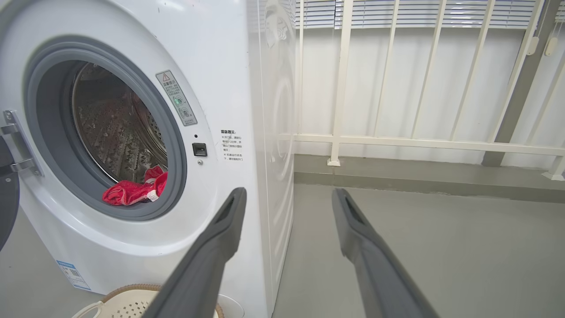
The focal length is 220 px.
Q: how far apart the white railing near (339, 88) and the white washing machine near (212, 66)
Report lengths in m. A rough figure will do.
A: 1.0 m
Q: Estimate how far from the lens the white railing near (339, 88) is. Report lengths in m. A rough figure will do.
A: 1.2 m
Q: Is the white washing machine near (212, 66) in front of the cream basket near (128, 304), as seen from the camera?
A: Yes
Q: Please report the distance between the lens and pixel (366, 147). Report lengths in m. A rough figure will do.
A: 1.4 m
Q: Who is nearer to the camera, pixel (66, 39) or pixel (325, 126)?
A: Pixel (66, 39)
Q: Please report the distance between the lens and pixel (401, 149). Report lengths in m. A rough figure will do.
A: 1.4 m
Q: Where along the depth axis is pixel (372, 157), counting from the camera (m)? A rough figure will do.
A: 1.4 m
